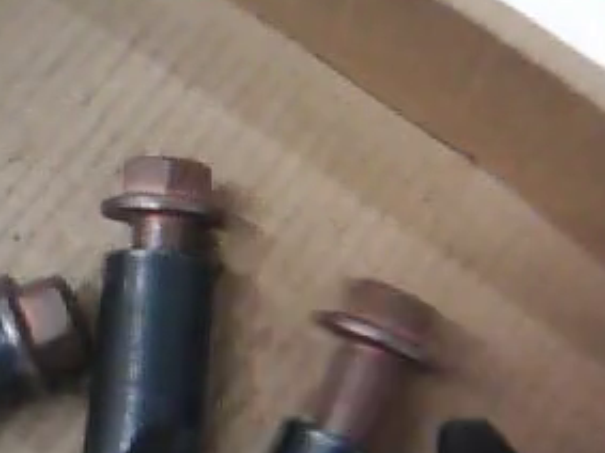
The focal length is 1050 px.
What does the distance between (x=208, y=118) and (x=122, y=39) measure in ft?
0.070

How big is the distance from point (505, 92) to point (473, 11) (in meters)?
0.015

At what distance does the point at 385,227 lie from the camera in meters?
0.180

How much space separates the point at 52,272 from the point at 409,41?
0.071m

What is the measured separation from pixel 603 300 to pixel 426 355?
0.034 m

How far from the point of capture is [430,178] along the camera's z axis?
18.2cm

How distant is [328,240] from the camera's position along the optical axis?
0.180 m

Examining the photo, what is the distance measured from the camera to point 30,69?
184mm

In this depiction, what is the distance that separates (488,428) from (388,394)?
0.172ft

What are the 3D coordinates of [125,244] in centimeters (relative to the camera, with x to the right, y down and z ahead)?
(-3.0, 0.3, 17.8)

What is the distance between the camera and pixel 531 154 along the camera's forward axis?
168 millimetres

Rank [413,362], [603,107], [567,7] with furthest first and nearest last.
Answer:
[567,7]
[413,362]
[603,107]

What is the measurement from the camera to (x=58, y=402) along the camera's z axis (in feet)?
0.562

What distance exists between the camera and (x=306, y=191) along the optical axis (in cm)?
18.1

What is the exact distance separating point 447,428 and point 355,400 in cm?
4.9

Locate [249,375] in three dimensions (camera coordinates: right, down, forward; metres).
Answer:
(-0.009, 0.025, 0.174)

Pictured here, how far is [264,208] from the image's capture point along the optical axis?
0.180m

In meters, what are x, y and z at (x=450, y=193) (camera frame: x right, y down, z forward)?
(0.026, -0.006, 0.182)

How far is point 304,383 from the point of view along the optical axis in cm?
17.4

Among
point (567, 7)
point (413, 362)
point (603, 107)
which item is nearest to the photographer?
point (603, 107)

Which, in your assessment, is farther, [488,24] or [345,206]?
[345,206]

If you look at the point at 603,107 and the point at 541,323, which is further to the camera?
the point at 541,323

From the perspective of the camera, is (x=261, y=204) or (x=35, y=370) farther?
(x=261, y=204)
